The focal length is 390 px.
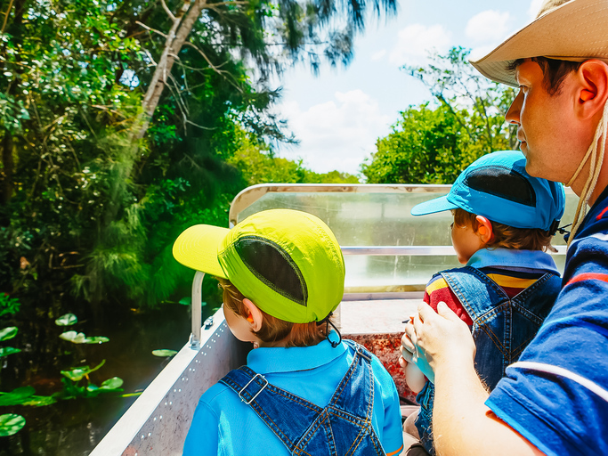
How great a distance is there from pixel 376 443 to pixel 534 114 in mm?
832

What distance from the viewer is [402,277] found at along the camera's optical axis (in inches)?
119

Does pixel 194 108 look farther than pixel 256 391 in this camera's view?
Yes

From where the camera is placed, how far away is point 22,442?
4.47 meters

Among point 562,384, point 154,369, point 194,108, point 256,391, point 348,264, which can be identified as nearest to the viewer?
point 562,384

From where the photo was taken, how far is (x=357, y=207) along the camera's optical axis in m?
2.82

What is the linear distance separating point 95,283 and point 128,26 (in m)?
5.15

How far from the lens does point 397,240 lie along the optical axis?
292 centimetres

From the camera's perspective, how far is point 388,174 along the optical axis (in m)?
15.4

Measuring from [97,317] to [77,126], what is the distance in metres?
3.55

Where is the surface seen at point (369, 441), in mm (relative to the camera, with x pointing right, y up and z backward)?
(163, -525, -955)

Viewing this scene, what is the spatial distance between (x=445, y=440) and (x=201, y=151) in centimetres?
883

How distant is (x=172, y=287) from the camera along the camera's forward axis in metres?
7.75

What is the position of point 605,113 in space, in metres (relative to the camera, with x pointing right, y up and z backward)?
(0.49, 0.19, -0.62)

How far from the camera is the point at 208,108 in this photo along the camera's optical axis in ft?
29.2

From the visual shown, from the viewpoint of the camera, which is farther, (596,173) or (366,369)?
(366,369)

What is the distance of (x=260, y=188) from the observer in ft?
8.16

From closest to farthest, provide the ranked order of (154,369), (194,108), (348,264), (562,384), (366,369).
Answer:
(562,384) → (366,369) → (348,264) → (154,369) → (194,108)

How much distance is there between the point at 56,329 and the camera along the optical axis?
274 inches

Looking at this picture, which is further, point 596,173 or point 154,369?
point 154,369

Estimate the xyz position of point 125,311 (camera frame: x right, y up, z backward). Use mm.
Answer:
(-3559, -1667, -7907)

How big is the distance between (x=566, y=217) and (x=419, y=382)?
8.39 feet

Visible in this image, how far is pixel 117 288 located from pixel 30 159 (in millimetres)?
2556
